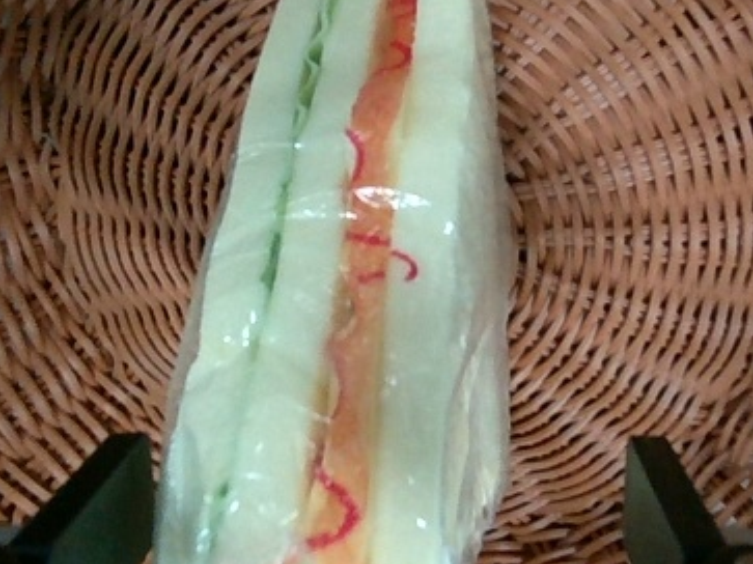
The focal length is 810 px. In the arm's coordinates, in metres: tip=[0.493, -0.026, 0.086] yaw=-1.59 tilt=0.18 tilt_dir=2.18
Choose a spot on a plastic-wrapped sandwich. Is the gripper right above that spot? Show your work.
Plastic-wrapped sandwich: at (332, 486)
Going straight down, the gripper lands at: (396, 448)
Gap right in the image ≈ -0.003 m
Gap up in the image ≈ 0.014 m (measured in the arm's xy plane; from this camera angle, the point appears below the landing spot)
Image right, in the arm's axes = (cos(yaw), sin(yaw)) = (cos(-1.59), sin(-1.59)) = (-0.019, -1.000)
Image up, in the arm's axes = (-sin(yaw), cos(yaw)) = (1.000, -0.019)
Move = gap right * image right + gap up * image up = -0.003 * (-0.019, -1.000) + 0.014 * (1.000, -0.019) = (0.014, 0.003) m
New position = tip + move = (0.493, -0.026) + (0.014, 0.003) = (0.507, -0.023) m
Length of the move = sqrt(0.014^2 + 0.003^2) = 0.014 m
Lined up (within 0.02 m)? 0.014 < 0.02, so yes
